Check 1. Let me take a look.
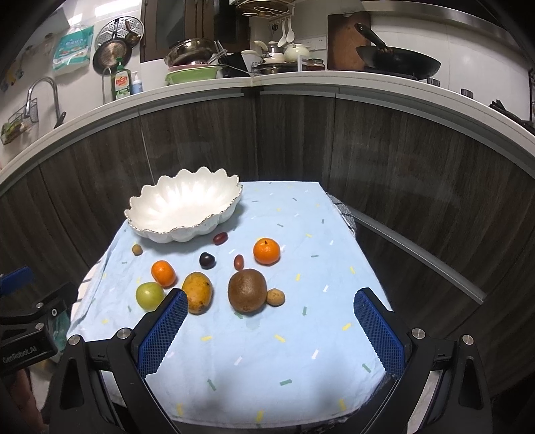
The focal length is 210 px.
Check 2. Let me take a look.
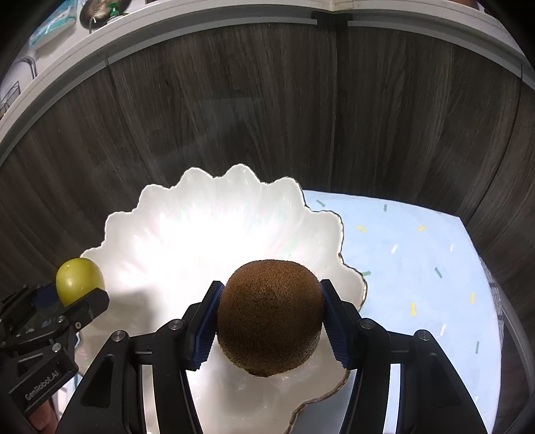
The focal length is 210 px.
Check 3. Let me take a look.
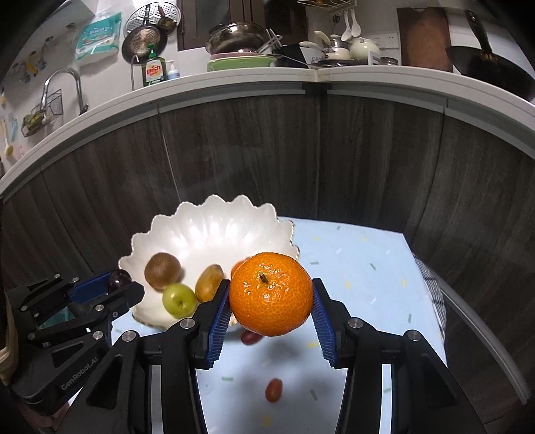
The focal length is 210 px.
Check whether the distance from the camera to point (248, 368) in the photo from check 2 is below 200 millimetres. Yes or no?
Yes.
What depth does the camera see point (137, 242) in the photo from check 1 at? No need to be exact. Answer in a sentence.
The camera is 399 millimetres from point (137, 242) in the photo from check 1.
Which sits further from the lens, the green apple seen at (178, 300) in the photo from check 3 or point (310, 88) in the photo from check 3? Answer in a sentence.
It would be point (310, 88) in the photo from check 3.
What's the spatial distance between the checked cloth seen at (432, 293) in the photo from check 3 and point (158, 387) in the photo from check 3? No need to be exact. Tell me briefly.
Around 428 millimetres.
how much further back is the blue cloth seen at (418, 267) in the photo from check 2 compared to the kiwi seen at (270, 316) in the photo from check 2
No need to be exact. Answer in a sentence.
The blue cloth seen at (418, 267) in the photo from check 2 is farther by 110 millimetres.
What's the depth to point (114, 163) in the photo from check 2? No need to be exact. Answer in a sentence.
It's roughly 284 millimetres from the lens.
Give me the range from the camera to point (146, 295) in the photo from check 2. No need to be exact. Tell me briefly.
Close to 203 millimetres.
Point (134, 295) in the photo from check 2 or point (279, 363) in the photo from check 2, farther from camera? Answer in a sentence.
Point (134, 295) in the photo from check 2 sits farther back.
